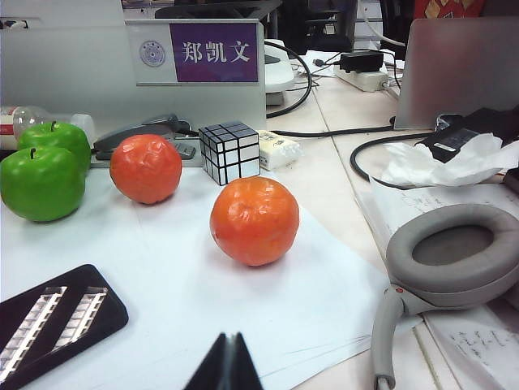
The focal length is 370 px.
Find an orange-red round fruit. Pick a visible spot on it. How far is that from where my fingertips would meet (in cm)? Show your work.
Where the fingertips would meet: at (229, 337), depth ~ 9.6 cm
Orange-red round fruit: at (255, 214), depth ~ 28.8 cm
Ahead = object depth - fingertip depth = 28.8 - 9.6 = 19.2 cm
Right of the fingertips ~ 0.2 cm
Down from the fingertips ~ -2.1 cm
Distance = sqrt(ahead**2 + right**2 + down**2) = sqrt(19.2**2 + 0.2**2 + (-2.1)**2) = 19.3 cm
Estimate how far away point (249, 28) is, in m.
0.510
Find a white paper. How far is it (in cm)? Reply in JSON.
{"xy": [302, 309], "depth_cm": 28.5}
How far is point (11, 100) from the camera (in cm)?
57.3
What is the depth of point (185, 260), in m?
0.338
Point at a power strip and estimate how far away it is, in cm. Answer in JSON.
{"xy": [368, 81], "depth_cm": 78.4}
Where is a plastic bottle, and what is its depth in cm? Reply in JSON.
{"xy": [19, 118], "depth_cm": 53.0}
